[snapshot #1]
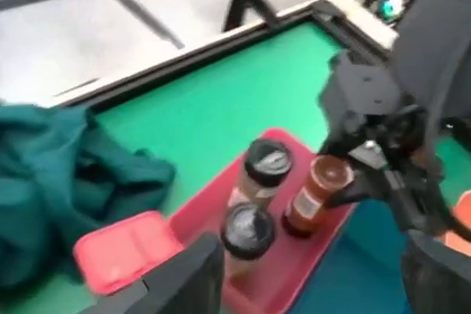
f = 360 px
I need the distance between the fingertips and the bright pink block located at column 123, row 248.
Approximately 20.3 centimetres
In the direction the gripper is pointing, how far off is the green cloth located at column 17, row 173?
Approximately 18.8 centimetres
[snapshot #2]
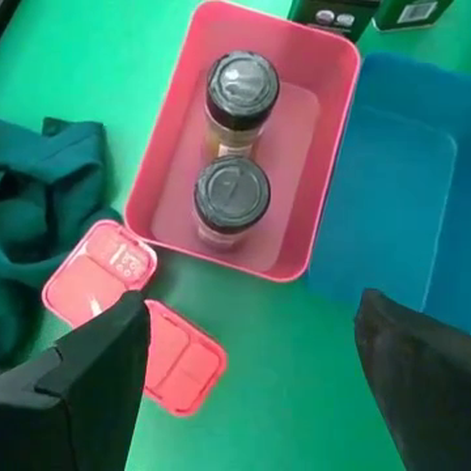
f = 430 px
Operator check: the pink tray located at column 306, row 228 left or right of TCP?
Right
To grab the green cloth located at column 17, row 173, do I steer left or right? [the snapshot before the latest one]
Left
